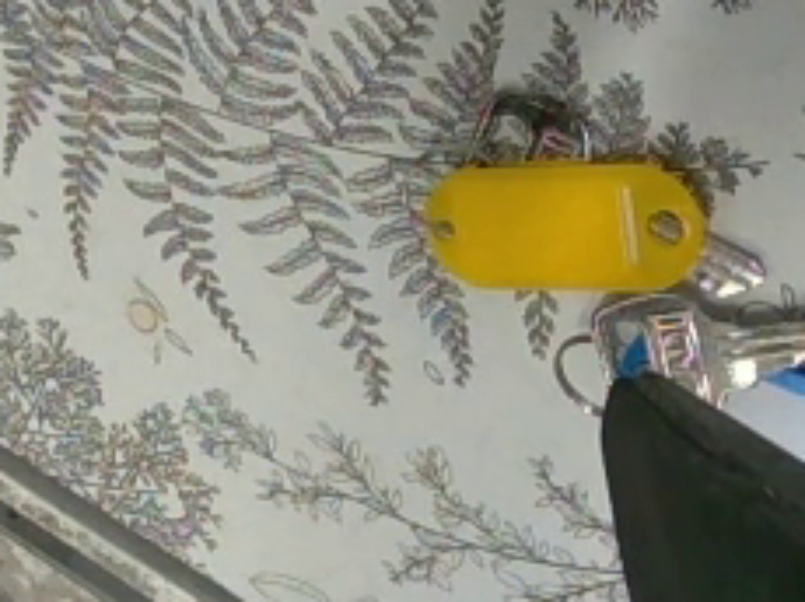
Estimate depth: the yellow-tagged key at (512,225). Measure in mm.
231 mm
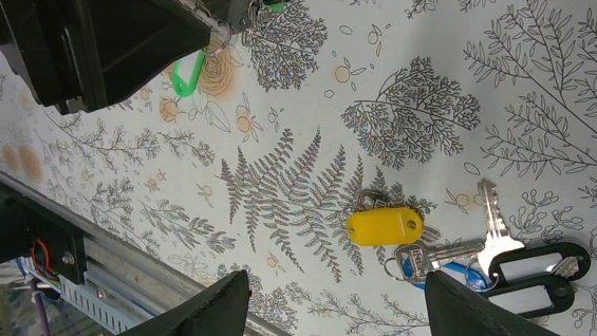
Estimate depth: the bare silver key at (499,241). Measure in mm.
217 mm
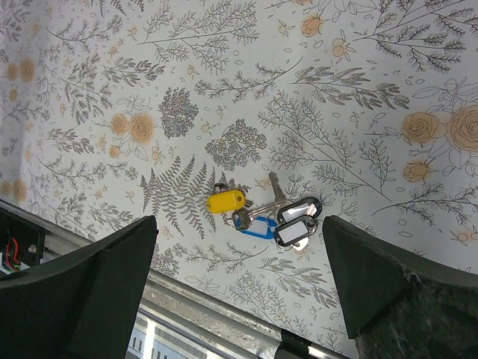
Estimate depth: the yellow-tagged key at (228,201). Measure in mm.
333 mm
